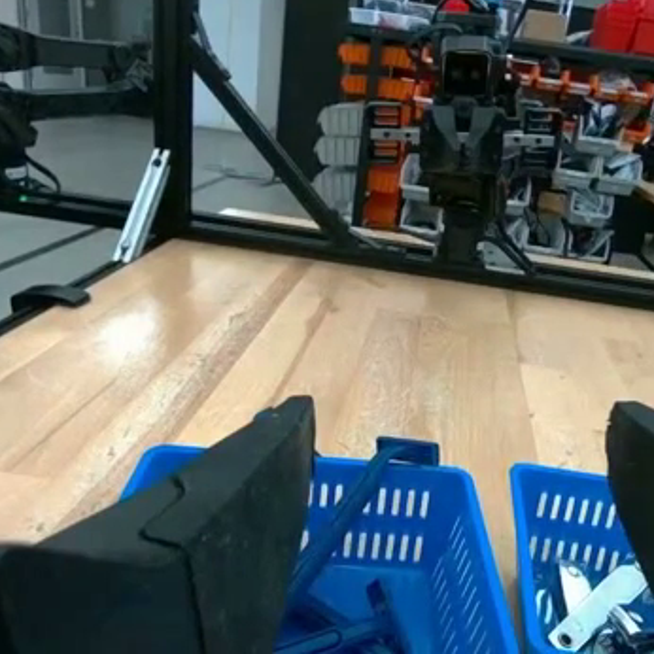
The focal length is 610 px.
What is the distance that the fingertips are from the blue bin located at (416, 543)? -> 216 millimeters in a straight line.
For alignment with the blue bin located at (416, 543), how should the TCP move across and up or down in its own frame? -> Go 1 millimeter to the left and 157 millimeters down.
